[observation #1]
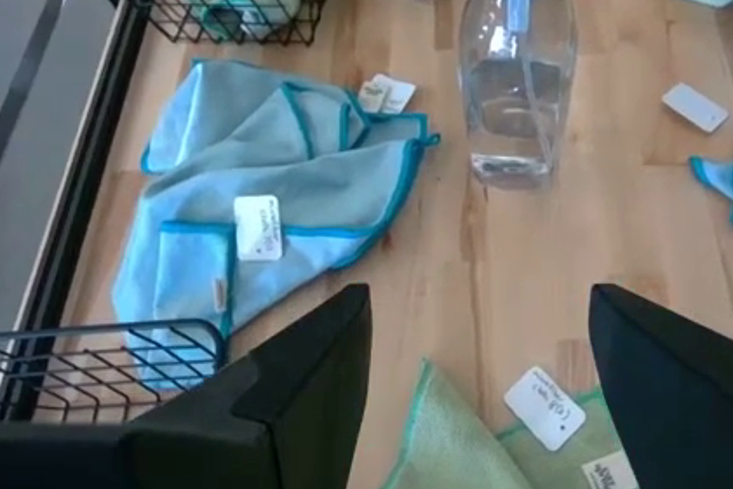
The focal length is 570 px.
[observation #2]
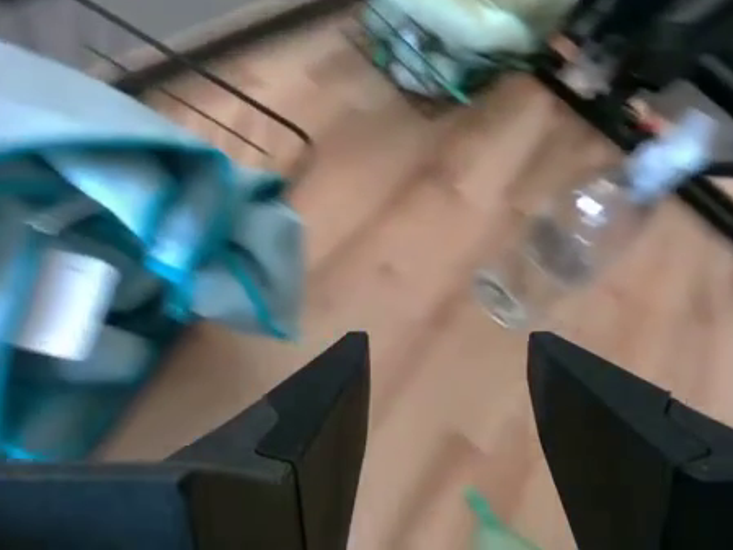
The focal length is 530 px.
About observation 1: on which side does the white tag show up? right
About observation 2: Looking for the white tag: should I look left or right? left
